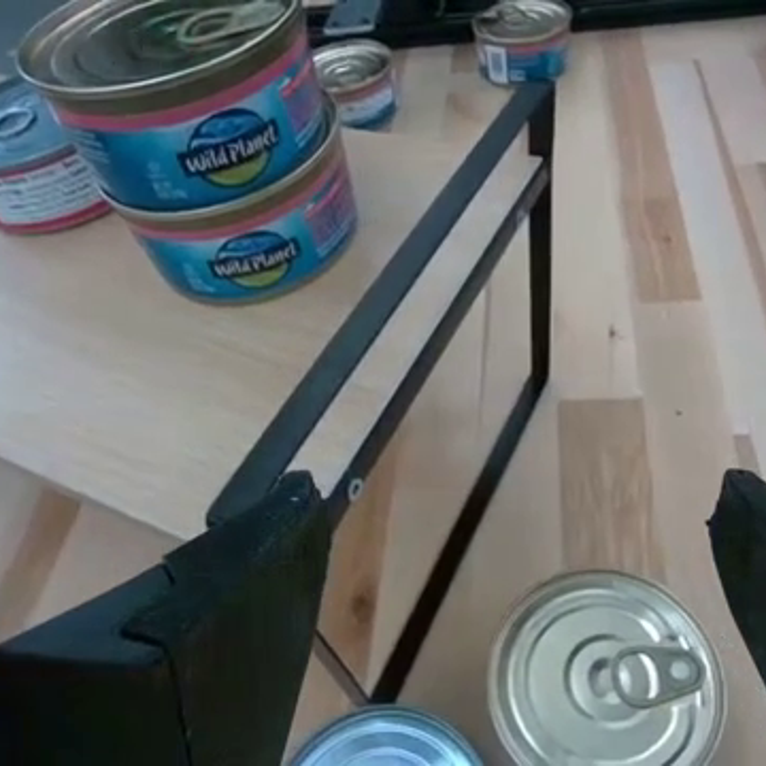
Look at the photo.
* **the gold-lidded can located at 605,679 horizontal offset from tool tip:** 5 cm right
